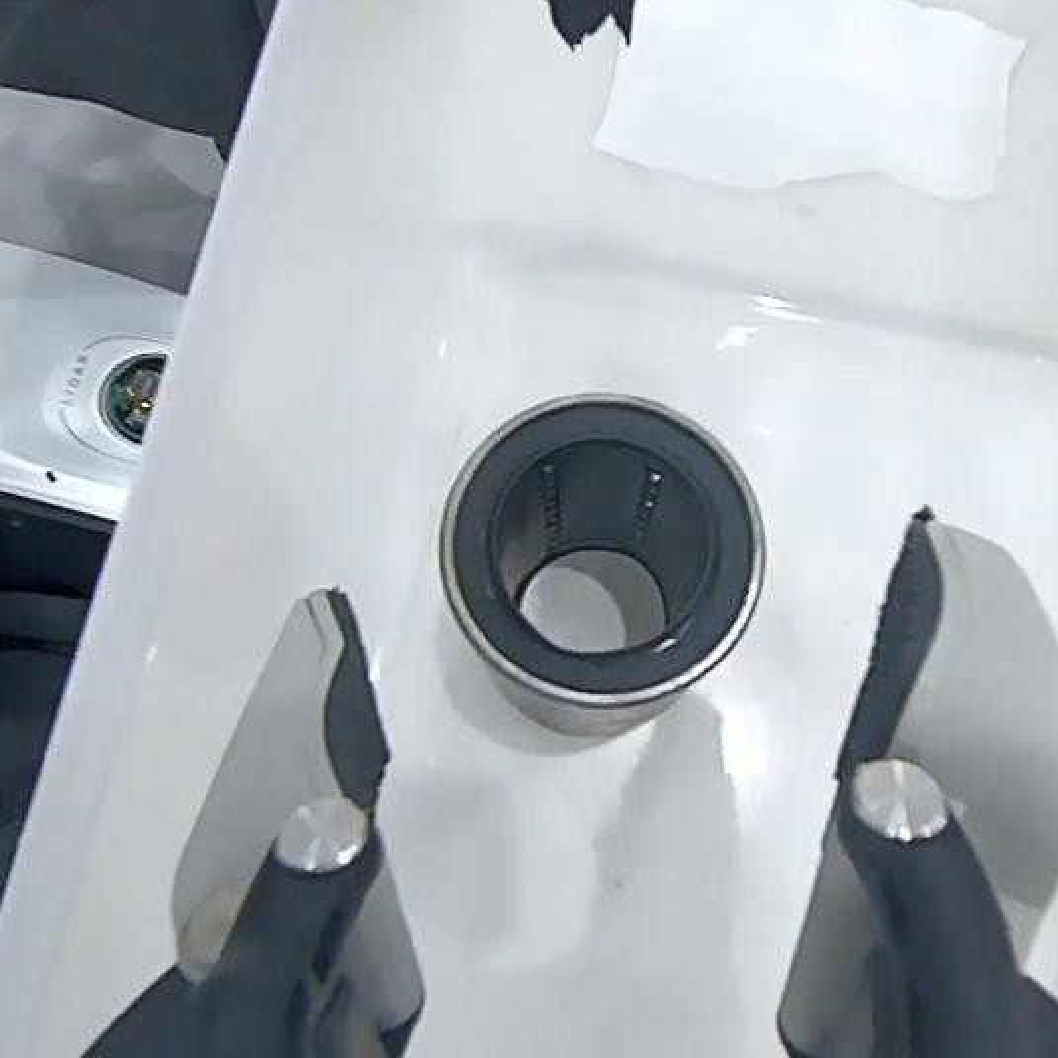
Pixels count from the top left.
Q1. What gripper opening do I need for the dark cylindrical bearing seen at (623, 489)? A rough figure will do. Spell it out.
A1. five centimetres

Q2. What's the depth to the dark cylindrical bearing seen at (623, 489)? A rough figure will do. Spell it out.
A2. seventeen centimetres

